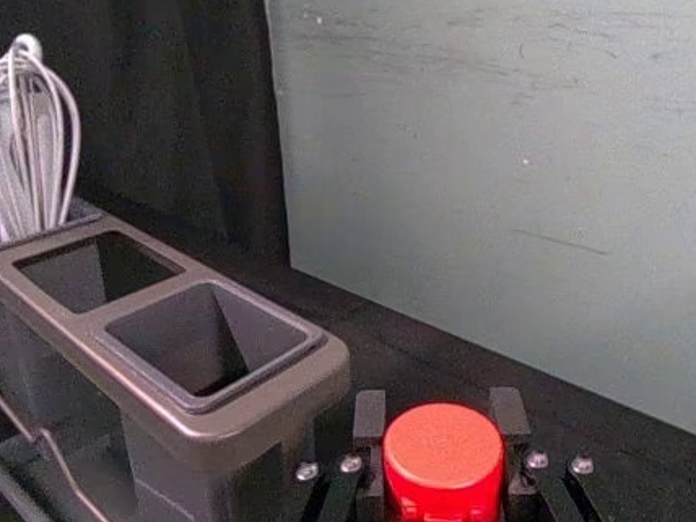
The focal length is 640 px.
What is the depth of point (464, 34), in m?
0.75
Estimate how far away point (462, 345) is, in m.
0.49
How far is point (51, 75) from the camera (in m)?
0.28
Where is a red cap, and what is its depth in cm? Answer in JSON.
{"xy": [443, 459], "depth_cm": 12.8}
